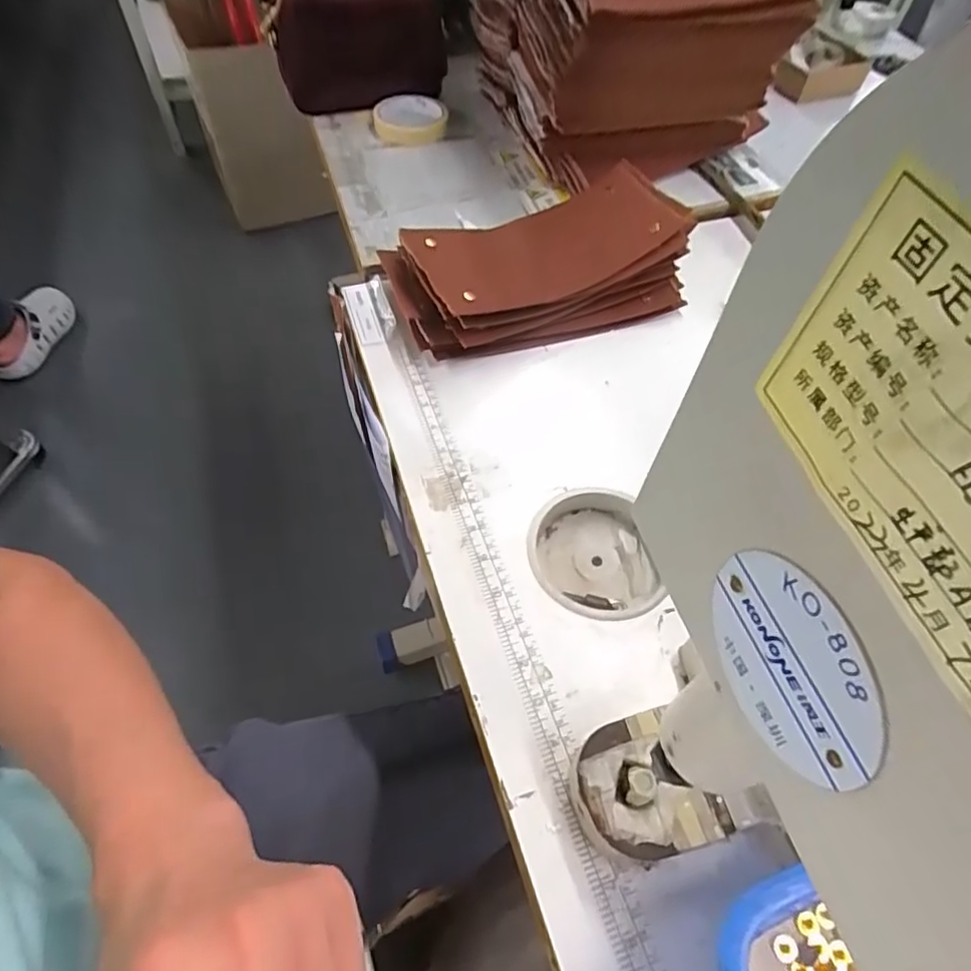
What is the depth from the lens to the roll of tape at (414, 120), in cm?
74.9
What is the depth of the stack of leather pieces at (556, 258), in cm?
57.1
